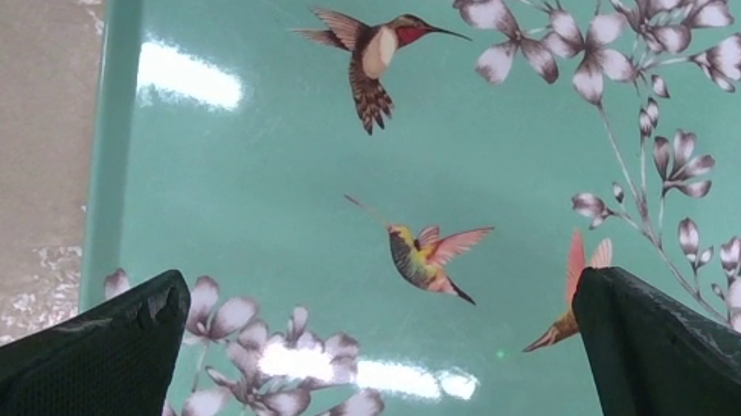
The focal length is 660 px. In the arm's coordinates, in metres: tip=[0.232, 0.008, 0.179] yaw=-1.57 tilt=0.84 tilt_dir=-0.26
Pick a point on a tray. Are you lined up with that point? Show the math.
Tray: pixel (665, 121)
Where the gripper would land, going straight down: (315, 218)
Gap right in the picture ≈ 0.185 m
Gap up in the picture ≈ 0.049 m
Picture right, in the arm's axes = (cos(yaw), sin(yaw)) = (cos(-1.57), sin(-1.57)) = (0.001, -1.000)
Picture up, in the arm's axes = (-sin(yaw), cos(yaw)) = (1.000, 0.001)
Move = gap right * picture right + gap up * picture up = 0.185 * (0.001, -1.000) + 0.049 * (1.000, 0.001) = (0.049, -0.185) m
Target = tip + move = (0.232, 0.008) + (0.049, -0.185) = (0.281, -0.177) m
Length of the move = sqrt(0.049^2 + (-0.185)^2) = 0.191 m
Lined up (within 0.02 m)? 0.191 >= 0.02, so no
